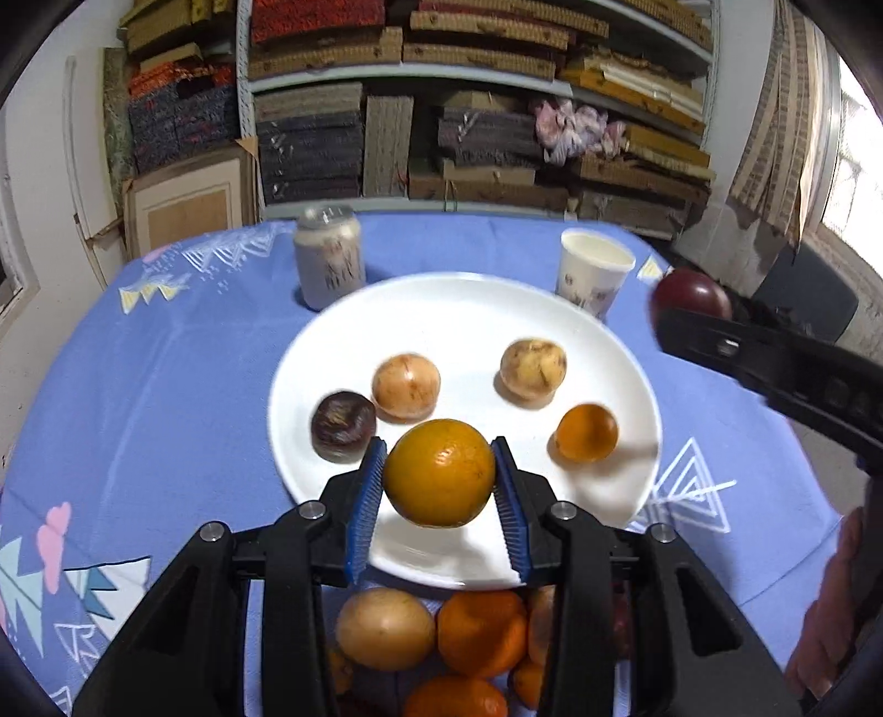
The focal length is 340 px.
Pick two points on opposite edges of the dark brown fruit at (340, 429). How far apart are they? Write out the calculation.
Physical size: about 4.5 cm
Edge pixels: (325, 460), (359, 394)
Apparent size = sqrt((359 - 325)^2 + (460 - 394)^2) = 74 px
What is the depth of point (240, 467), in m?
0.192
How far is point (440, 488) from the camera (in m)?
0.094
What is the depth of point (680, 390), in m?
0.260
